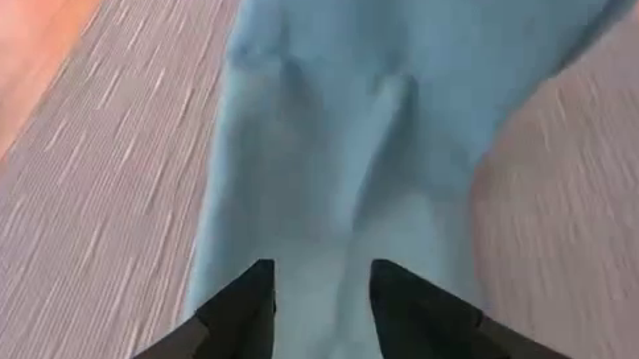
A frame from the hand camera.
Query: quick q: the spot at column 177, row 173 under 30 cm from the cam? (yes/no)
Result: yes
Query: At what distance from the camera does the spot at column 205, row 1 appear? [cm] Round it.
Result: roughly 30 cm
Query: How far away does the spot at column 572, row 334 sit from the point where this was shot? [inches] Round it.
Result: roughly 7 in
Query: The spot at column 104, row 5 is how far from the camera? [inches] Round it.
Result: roughly 12 in
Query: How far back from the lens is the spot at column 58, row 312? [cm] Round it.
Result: roughly 17 cm
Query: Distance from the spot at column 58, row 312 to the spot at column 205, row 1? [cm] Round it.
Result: roughly 23 cm
